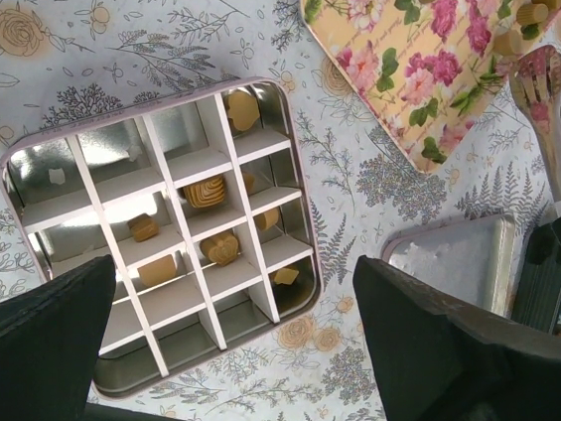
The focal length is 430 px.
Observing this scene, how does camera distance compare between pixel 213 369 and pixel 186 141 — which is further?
pixel 213 369

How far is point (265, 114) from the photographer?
0.309 metres

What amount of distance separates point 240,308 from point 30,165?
0.617ft

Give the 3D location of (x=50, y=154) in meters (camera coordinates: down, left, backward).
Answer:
(-0.037, 0.153, -0.270)

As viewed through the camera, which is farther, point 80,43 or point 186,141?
point 186,141

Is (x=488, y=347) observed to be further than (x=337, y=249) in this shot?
No

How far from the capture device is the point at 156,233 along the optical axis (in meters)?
0.290

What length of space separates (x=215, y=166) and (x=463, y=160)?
11.55 inches

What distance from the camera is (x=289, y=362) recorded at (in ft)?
1.370

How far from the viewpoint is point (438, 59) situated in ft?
1.317

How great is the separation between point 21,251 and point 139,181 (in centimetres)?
9.8

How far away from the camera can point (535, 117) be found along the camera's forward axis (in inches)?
15.13

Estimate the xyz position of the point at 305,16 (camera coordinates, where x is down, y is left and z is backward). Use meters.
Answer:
(-0.149, -0.018, -0.330)

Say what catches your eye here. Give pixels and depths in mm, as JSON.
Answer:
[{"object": "white-divided tin", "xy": [117, 120], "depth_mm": 236}, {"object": "flowered tray", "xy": [414, 81], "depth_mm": 396}]

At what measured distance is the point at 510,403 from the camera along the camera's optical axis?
2.67 inches

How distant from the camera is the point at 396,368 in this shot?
114mm

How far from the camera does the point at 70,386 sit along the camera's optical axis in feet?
0.349

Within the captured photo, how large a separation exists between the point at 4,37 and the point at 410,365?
11.08 inches
